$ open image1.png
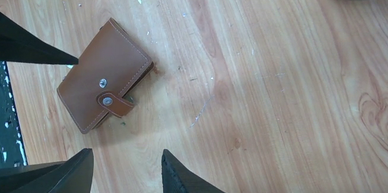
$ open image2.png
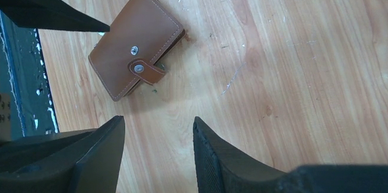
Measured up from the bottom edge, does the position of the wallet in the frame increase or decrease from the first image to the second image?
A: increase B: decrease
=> A
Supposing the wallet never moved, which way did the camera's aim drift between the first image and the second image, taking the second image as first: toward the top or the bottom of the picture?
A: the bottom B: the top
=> B
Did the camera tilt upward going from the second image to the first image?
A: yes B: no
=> A
